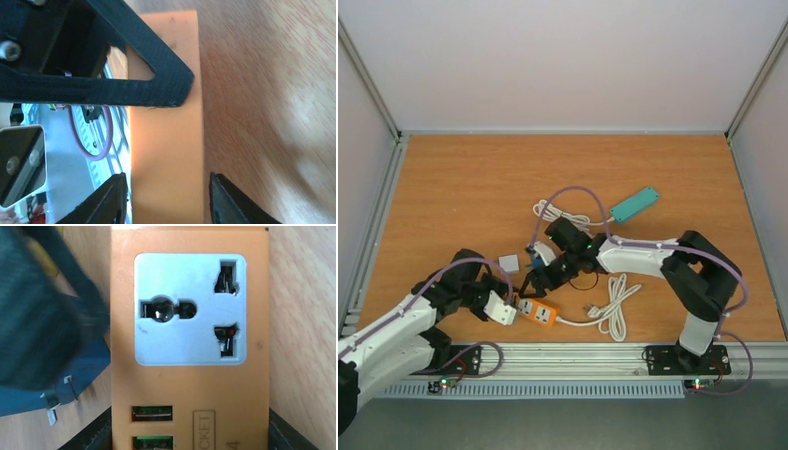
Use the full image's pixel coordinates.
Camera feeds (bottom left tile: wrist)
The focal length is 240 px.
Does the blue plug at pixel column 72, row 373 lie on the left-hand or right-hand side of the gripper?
left
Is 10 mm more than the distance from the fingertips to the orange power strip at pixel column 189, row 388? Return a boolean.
False
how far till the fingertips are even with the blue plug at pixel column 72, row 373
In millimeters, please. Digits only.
49
